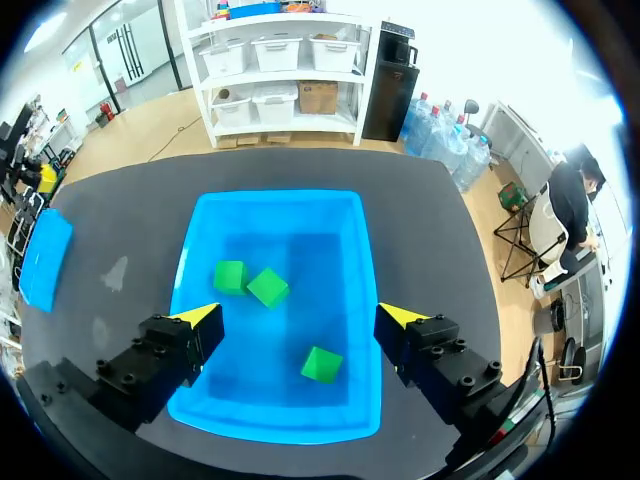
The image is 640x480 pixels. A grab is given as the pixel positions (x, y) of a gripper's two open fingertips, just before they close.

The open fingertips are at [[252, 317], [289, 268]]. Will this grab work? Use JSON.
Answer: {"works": true}

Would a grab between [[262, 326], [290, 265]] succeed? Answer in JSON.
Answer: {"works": true}

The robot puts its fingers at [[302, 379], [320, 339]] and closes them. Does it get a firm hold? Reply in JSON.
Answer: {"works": true}

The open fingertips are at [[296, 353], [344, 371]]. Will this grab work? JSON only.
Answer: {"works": false, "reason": "blocked"}

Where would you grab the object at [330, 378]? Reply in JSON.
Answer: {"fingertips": [[309, 385], [325, 338]]}

